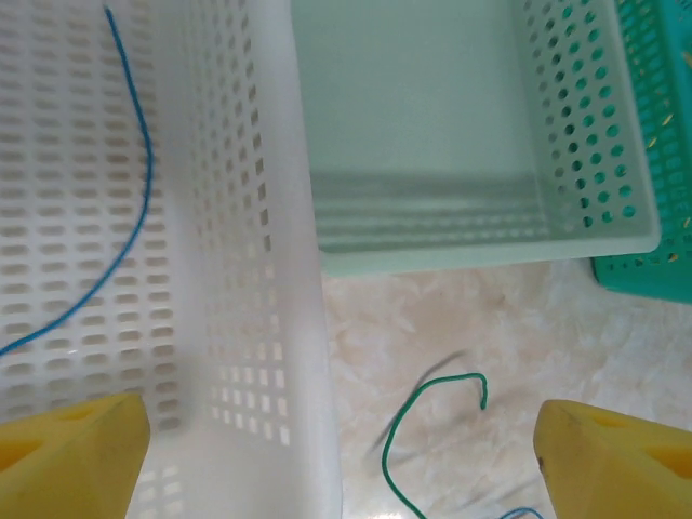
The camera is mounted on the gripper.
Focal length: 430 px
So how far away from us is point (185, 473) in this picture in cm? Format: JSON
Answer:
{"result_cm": 22.3}
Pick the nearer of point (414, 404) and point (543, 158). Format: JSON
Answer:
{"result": "point (414, 404)"}
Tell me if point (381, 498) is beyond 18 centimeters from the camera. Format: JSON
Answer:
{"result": true}
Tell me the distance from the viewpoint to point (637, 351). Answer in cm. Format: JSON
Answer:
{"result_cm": 37.6}
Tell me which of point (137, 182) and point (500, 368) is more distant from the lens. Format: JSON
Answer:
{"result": "point (500, 368)"}
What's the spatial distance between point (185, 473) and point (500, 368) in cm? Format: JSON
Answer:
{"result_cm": 22.3}
